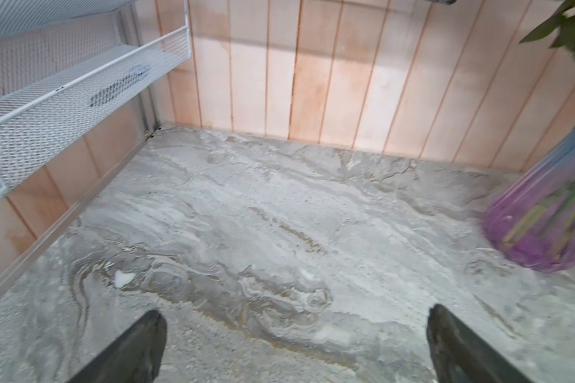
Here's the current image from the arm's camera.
- Would moving the gripper 0.4m in its pointing direction leave it still before the purple-tinted vase at column 564, row 186?
= nope
- Does the end effector need a leftward or rightward shift to align with the purple-tinted vase at column 564, row 186?
= right
